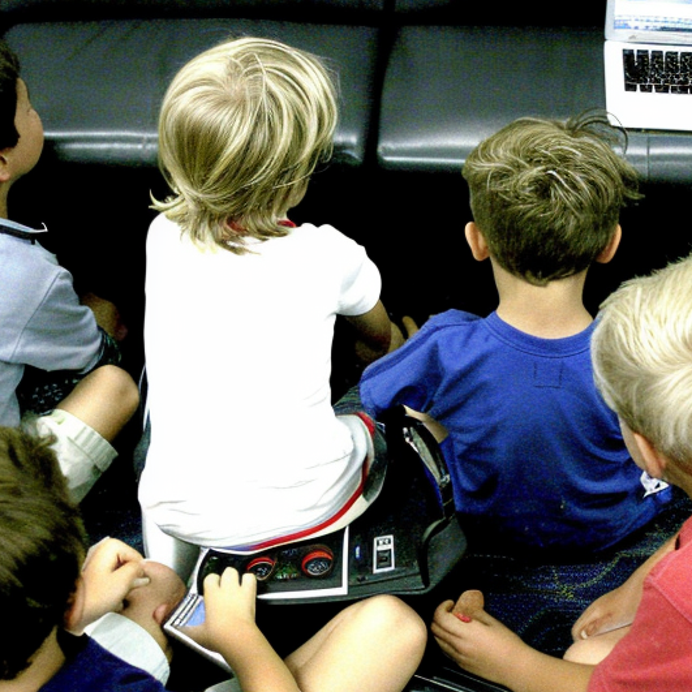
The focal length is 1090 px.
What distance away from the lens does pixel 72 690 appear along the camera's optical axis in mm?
1045

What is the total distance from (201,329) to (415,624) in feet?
1.57

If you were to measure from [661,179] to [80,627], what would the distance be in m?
1.24

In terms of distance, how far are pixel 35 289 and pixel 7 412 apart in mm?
197

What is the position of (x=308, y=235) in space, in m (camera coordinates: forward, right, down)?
(1.55, -0.05, -0.16)

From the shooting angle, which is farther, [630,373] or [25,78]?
[25,78]

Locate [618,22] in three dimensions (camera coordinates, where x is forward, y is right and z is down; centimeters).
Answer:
(213, 55, -65)

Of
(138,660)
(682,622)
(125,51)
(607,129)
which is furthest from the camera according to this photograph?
(125,51)

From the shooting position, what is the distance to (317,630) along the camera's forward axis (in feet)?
5.00

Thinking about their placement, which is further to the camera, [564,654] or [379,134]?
[379,134]

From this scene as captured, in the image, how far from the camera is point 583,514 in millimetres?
1660

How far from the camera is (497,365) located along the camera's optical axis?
58.9 inches

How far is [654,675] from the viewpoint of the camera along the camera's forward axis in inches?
45.5

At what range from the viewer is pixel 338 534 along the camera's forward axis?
152 centimetres

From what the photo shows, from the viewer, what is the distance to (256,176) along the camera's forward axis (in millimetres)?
1495

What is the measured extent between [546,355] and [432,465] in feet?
0.80

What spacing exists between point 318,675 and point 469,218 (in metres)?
0.92

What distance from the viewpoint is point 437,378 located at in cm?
157

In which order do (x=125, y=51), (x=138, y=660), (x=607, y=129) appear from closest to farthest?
1. (x=138, y=660)
2. (x=607, y=129)
3. (x=125, y=51)

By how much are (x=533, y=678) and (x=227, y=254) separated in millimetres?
680

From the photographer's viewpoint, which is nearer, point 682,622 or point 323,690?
point 682,622

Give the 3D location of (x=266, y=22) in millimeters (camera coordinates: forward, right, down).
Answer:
(2311, -172, -698)

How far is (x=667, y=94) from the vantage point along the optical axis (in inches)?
77.4
